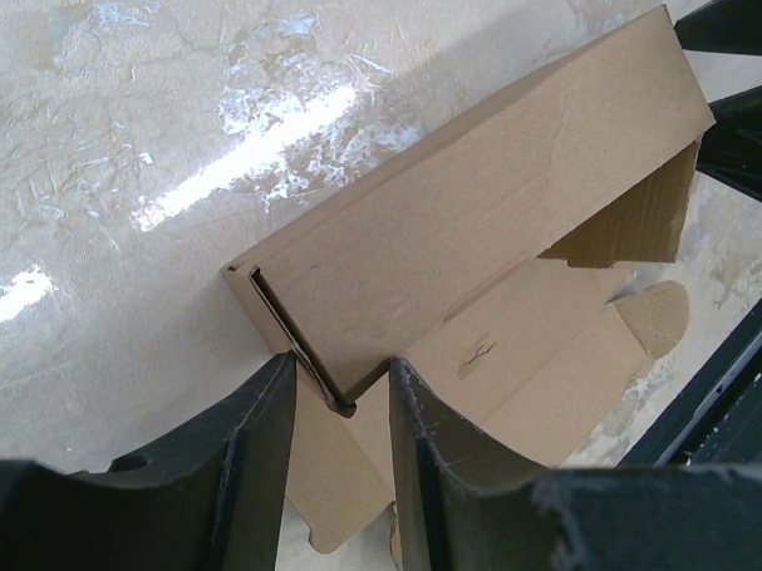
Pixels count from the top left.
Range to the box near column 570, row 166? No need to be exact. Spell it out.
Sixteen centimetres.

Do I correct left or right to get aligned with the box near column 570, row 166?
Right.

